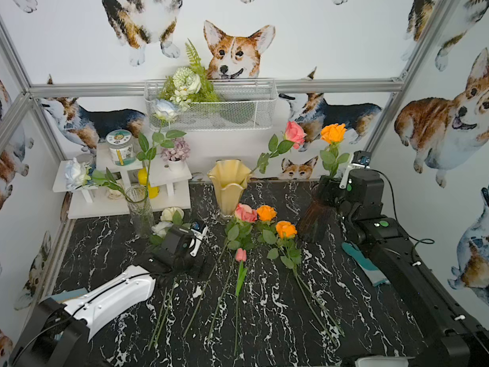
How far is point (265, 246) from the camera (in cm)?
104.2
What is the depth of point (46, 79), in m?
0.924
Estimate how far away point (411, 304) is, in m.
0.482
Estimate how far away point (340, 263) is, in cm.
99.4
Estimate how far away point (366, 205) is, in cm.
58.9
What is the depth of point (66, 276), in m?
0.976
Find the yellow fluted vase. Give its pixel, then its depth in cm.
(229, 178), 103.2 cm
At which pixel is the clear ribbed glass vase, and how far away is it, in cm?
(140, 210), 96.9 cm
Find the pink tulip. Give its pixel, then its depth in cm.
(241, 254), 98.8 cm
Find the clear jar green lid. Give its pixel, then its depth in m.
(122, 151), 0.931 m
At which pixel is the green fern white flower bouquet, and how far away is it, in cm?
(190, 84), 79.0 cm
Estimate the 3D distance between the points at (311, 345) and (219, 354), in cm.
26.0
